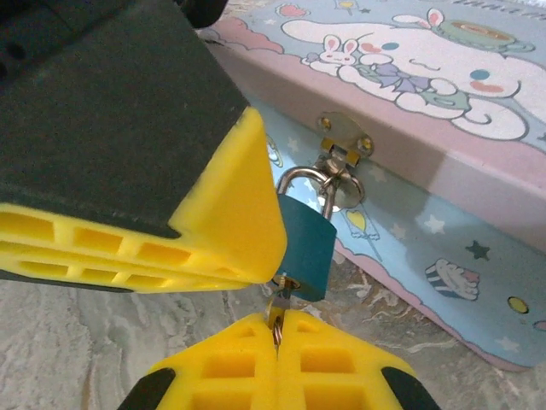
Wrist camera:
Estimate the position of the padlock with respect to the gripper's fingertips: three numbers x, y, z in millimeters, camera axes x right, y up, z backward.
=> (9, 23, -3)
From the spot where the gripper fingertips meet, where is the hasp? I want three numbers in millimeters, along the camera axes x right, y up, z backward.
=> (21, 57, -14)
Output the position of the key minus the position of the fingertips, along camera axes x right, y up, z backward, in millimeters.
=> (0, 8, 3)
